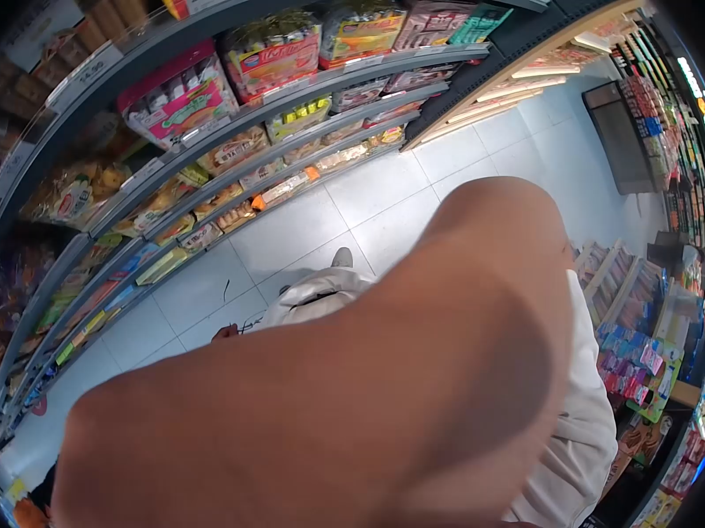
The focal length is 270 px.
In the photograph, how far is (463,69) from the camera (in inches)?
29.26

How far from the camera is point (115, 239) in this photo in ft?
1.976

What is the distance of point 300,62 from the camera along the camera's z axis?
0.389 meters

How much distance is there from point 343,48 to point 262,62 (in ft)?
0.592

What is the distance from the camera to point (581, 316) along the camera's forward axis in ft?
0.500

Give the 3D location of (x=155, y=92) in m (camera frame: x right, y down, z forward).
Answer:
(-0.291, -0.269, 0.266)

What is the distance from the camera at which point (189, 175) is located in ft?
1.868

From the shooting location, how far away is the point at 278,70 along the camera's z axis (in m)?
0.396

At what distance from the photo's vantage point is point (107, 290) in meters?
0.807

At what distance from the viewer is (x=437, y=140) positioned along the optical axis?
160.7 centimetres

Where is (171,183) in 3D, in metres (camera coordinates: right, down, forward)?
(-0.431, -0.203, 0.527)

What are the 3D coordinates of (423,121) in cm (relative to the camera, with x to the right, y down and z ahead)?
(35.3, -70.3, 117.6)

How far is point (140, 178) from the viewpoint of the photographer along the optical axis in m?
0.397
